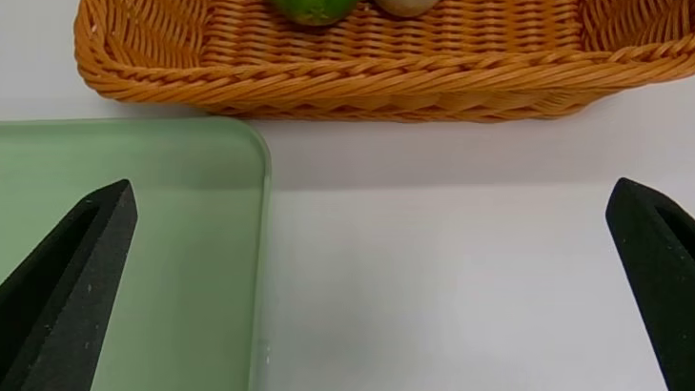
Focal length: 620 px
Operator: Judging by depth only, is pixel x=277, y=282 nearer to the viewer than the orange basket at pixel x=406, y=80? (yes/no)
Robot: no
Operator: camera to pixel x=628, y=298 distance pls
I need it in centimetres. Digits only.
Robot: 32
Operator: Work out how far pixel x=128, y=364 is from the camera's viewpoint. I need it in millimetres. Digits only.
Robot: 311
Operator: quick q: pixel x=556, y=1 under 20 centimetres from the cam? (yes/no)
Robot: no
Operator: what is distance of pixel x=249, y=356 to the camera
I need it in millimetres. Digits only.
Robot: 312
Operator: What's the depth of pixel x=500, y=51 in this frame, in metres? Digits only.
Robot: 0.37
